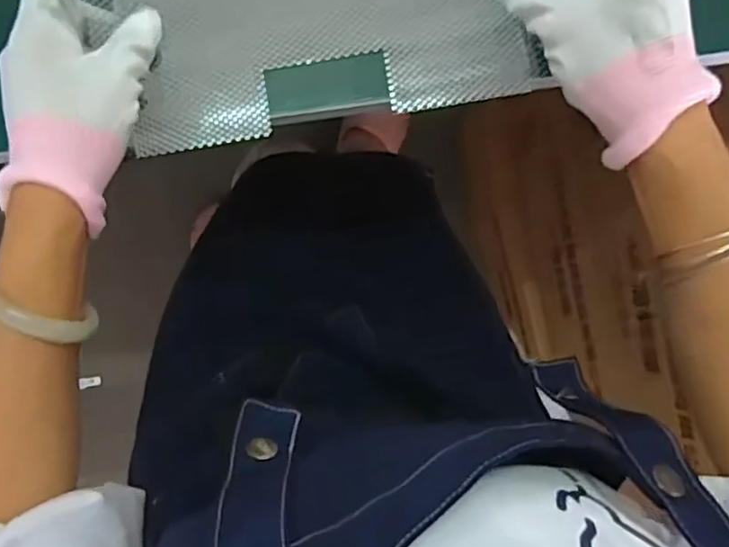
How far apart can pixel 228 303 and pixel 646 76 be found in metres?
0.398

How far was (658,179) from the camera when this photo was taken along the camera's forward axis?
1.071 ft

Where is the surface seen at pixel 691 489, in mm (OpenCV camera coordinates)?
(134, 92, 300)

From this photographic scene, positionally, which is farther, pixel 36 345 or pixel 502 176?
pixel 502 176

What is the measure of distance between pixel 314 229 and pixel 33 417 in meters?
0.383

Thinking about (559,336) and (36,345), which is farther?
(559,336)

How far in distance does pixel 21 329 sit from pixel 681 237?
0.318 meters

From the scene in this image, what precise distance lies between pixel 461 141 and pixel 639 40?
0.818m

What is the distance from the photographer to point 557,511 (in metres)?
0.254

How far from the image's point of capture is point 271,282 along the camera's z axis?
24.37 inches

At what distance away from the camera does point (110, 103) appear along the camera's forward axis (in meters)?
0.296

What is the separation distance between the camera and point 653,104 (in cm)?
30.9

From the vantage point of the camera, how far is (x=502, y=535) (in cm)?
24.2

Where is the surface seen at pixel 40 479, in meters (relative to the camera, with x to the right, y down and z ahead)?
(-0.165, 0.105, 0.303)

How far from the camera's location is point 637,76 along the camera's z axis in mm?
307

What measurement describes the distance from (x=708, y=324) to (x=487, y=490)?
0.517 feet

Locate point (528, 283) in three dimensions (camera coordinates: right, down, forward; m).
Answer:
(0.227, 0.016, 0.993)

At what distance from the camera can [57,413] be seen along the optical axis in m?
0.308

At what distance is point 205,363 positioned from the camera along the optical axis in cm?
56.5

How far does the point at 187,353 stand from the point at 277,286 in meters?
0.110
